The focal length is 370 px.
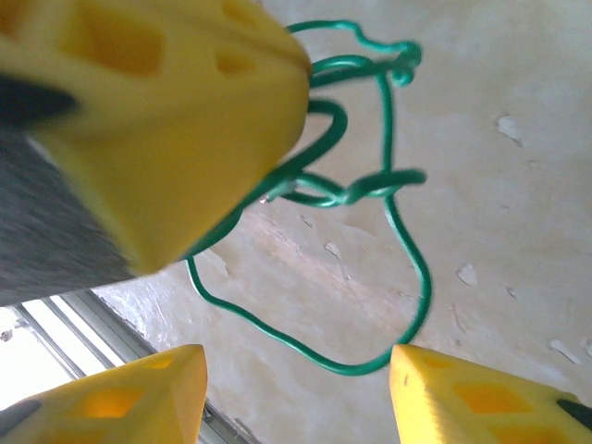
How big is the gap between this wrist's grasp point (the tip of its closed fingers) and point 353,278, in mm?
71

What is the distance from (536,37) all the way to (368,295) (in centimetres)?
11.0

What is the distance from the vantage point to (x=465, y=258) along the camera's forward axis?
5.40 inches

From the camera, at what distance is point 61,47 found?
3.7 cm

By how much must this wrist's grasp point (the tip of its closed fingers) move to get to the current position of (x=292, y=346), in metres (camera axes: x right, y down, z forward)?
(-0.002, 0.022, 0.081)

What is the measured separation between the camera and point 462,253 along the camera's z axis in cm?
13.7

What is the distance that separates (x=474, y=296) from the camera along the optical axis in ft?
0.45

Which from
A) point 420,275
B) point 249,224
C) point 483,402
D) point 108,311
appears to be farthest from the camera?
point 108,311

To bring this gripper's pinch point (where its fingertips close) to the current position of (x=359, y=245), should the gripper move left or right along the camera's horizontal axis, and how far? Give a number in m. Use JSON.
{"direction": "right", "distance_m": 0.026}

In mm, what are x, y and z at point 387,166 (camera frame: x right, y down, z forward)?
(36, -24, 145)

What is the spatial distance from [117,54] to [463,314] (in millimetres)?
141

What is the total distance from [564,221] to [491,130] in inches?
1.54

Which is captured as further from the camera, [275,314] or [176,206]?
[275,314]

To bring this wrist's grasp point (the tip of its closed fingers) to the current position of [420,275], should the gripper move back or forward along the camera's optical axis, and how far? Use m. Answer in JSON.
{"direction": "forward", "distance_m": 0.051}

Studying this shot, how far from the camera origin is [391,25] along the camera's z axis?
0.449ft

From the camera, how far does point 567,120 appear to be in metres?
0.12

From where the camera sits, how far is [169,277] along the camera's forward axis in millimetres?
209

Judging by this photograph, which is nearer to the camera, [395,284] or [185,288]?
[395,284]

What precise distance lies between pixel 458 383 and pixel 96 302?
9.54 inches

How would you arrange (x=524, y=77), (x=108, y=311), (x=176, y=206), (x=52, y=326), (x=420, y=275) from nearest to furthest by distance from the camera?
(x=176, y=206) → (x=524, y=77) → (x=420, y=275) → (x=108, y=311) → (x=52, y=326)

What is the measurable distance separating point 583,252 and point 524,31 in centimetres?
7.6

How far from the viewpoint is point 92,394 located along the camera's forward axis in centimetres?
6.8

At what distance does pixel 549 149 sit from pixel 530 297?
5.2cm

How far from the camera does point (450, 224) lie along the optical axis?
13.8 centimetres

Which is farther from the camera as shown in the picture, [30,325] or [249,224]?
[30,325]

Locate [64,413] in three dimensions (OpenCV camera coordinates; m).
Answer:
(-0.039, 0.032, 0.060)

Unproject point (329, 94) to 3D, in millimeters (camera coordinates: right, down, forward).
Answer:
(14, -55, 152)
